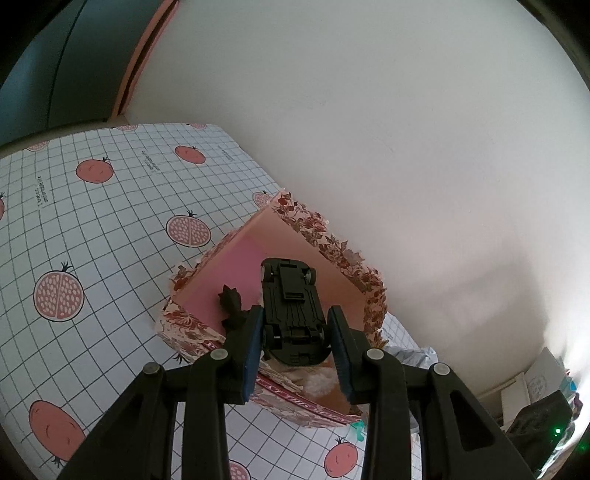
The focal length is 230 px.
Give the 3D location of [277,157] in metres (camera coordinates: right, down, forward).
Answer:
(-0.043, -0.251, 0.558)

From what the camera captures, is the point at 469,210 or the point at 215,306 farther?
the point at 469,210

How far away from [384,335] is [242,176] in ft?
1.512

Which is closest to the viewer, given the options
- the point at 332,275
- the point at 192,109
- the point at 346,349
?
the point at 346,349

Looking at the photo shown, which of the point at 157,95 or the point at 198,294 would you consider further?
the point at 157,95

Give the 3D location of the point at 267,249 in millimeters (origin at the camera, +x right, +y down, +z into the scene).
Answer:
(-40, -7, 349)

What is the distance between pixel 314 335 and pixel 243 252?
0.793 feet

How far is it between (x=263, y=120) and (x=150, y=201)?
16.05 inches

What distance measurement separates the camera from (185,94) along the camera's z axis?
0.599 meters

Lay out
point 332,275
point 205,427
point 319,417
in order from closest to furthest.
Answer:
point 205,427 < point 319,417 < point 332,275

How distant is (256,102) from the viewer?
1.703 feet

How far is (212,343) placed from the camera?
129 millimetres

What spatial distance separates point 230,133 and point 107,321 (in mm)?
601

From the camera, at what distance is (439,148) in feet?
1.260

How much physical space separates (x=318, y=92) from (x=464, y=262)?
0.549 m

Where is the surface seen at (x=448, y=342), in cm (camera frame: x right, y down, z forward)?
(46.6, 26.8, 52.6)

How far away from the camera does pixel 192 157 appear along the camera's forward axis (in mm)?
383

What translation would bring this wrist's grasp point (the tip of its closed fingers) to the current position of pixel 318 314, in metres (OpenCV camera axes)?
(0.013, -0.004, -0.017)

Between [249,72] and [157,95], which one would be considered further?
[157,95]

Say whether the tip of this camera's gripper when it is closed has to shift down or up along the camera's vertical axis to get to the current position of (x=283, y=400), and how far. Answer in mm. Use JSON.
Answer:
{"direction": "down", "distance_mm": 93}

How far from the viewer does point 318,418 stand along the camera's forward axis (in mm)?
178

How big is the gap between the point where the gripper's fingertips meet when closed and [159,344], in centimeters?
15.3

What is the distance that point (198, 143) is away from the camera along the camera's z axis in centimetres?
42.5

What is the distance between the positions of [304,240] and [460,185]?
389mm

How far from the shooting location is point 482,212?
0.384m

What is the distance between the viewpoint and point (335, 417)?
0.562 ft

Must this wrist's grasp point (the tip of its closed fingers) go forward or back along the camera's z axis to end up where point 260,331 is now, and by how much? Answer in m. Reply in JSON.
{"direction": "back", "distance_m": 0.029}
